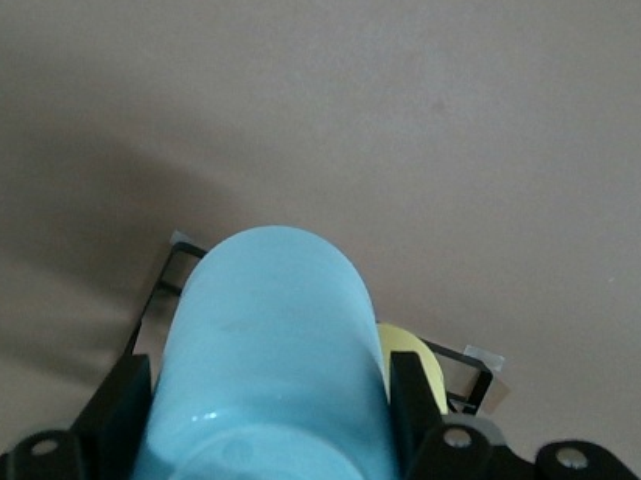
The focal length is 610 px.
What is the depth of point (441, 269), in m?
0.400
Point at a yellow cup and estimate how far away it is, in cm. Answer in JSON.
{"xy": [391, 331], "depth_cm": 33.8}
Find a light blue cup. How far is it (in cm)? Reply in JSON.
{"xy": [269, 417], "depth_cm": 11.0}
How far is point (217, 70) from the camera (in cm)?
35.6
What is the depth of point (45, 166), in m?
0.348
